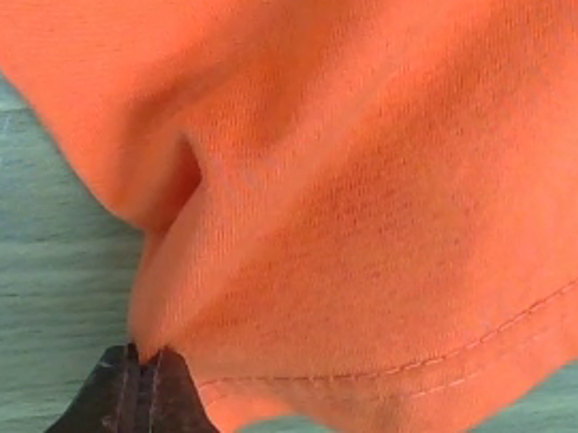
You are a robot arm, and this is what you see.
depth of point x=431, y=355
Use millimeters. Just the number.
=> 166
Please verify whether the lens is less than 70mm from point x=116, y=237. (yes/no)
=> no
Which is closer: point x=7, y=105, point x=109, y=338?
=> point x=7, y=105
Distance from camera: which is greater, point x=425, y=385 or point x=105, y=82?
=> point x=425, y=385
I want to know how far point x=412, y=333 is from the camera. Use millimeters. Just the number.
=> 163
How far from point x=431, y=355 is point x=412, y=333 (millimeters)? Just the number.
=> 7
